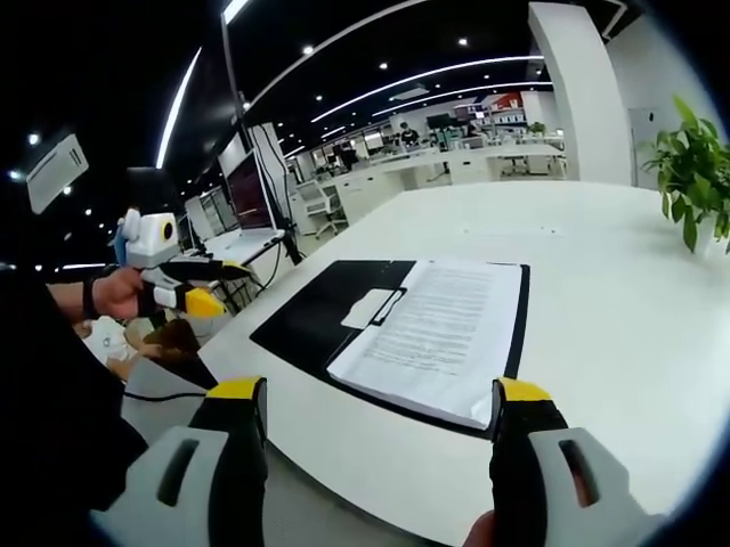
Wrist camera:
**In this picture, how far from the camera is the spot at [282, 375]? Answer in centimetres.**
~34 cm

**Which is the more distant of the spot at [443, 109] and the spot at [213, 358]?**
The spot at [443, 109]

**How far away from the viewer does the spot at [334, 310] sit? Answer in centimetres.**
~46 cm

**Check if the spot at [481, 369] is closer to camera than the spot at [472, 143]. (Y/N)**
Y

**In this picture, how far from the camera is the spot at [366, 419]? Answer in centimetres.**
~24 cm

